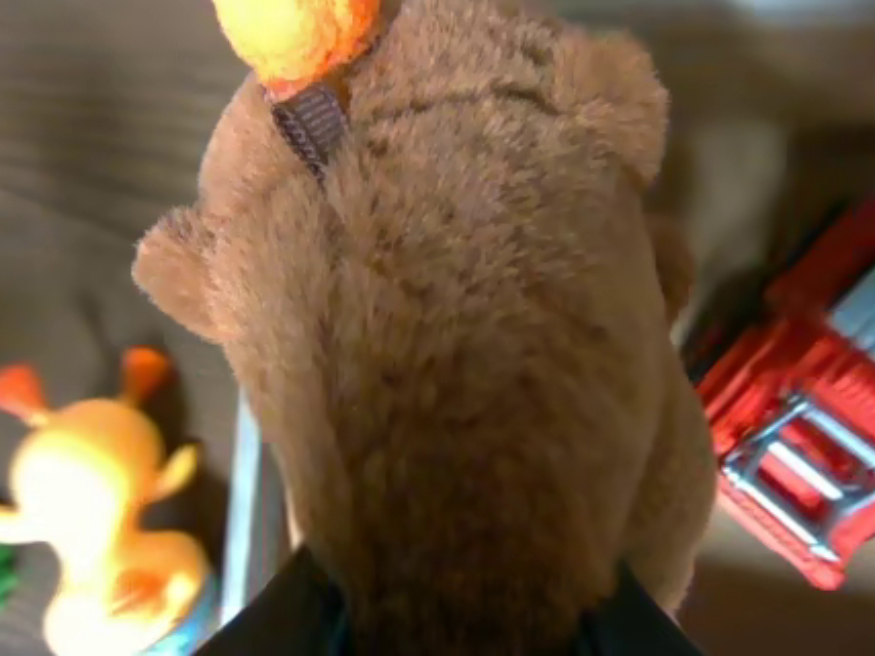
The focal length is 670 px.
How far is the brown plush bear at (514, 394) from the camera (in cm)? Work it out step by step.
Actual size ≈ 6.4 cm
Edge pixels: (350, 92), (613, 577)
Apparent size = √((613 - 350)² + (577 - 92)²) = 552 px
Depth = focal length × actual size / apparent size = 670 × 6.4 / 552 = 7.8 cm
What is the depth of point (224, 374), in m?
0.26
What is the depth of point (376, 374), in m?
0.07
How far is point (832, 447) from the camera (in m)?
0.14
